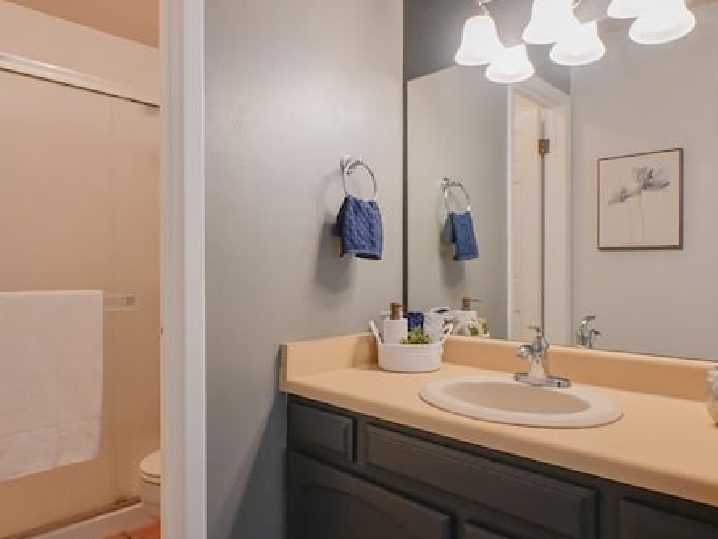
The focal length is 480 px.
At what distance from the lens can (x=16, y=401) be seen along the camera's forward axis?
1806 millimetres

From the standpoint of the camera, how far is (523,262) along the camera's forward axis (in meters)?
1.59

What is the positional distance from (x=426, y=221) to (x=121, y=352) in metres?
1.60

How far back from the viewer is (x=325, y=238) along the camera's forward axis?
153cm

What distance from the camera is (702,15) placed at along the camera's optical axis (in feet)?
4.01

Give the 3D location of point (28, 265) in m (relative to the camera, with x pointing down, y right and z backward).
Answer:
(-0.02, -1.41, -2.07)

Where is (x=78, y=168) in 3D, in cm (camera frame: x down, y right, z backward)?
(-46, -128, -222)

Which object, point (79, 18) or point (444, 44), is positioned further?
point (79, 18)

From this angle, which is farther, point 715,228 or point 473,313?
point 473,313

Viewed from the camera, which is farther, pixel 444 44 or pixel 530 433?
pixel 444 44

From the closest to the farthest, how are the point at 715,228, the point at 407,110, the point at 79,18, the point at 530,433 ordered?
the point at 530,433 → the point at 715,228 → the point at 407,110 → the point at 79,18

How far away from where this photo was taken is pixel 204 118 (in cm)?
125

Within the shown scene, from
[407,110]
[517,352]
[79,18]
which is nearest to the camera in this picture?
[517,352]

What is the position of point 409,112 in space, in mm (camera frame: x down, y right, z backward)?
(-583, 186, -1791)

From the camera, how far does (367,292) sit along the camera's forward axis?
1663 millimetres

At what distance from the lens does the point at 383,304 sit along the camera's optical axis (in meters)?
1.72

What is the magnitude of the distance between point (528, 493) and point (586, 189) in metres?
0.92

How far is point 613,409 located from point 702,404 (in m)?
0.28

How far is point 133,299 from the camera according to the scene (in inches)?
92.5

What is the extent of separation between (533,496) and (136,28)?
9.29 ft

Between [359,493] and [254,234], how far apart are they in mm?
739

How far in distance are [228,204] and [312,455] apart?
0.74 meters

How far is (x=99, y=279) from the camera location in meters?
2.27
